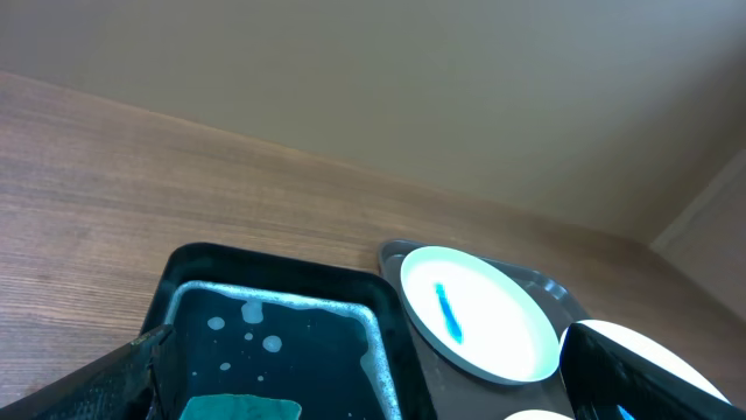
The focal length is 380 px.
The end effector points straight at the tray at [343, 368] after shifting two centimetres to the left and seventeen centimetres down.
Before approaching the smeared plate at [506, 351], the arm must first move fourteen centimetres to the right and twenty-three centimetres down.
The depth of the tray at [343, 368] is twenty-nine centimetres.
